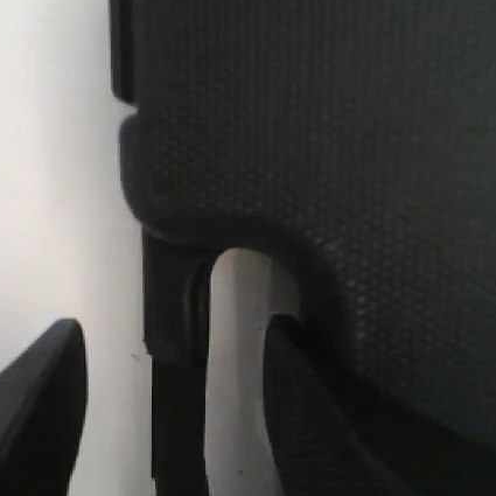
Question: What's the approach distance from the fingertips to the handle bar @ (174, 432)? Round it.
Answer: 2 centimetres

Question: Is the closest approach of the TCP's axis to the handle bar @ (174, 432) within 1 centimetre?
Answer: No

